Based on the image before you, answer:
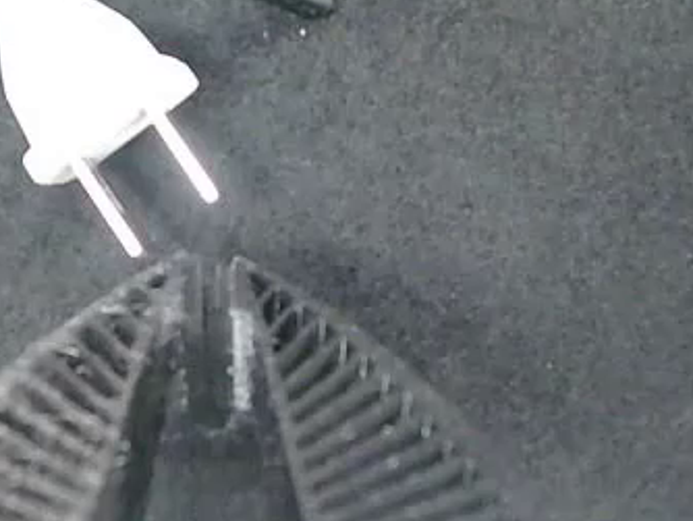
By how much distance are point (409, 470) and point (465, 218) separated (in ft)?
0.180

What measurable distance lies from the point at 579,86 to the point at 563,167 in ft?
0.041

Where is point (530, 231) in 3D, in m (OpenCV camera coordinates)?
(0.027, -0.004, 0.143)

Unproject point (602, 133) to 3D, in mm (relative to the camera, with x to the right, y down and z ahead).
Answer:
(38, -19, 144)

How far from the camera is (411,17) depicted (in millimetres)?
136

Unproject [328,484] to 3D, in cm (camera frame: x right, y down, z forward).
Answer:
(-0.2, 2.1, 9.2)

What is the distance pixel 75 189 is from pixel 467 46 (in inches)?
2.38

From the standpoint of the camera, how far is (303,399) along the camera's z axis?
101 millimetres

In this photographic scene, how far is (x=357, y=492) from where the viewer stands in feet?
0.299

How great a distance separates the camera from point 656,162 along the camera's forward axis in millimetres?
146

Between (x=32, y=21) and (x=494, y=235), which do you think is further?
(x=494, y=235)

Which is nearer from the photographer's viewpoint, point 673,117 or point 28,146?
point 28,146

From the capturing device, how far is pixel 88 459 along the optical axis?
91 millimetres

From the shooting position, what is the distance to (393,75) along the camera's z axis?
136 mm

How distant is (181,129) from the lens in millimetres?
130

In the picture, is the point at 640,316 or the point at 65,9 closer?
the point at 65,9

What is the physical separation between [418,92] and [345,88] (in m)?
0.011

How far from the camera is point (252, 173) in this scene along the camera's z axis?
0.435ft

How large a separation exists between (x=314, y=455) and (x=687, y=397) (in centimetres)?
7.8

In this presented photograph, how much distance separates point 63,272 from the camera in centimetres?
12.8

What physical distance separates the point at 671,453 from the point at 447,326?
0.040 m
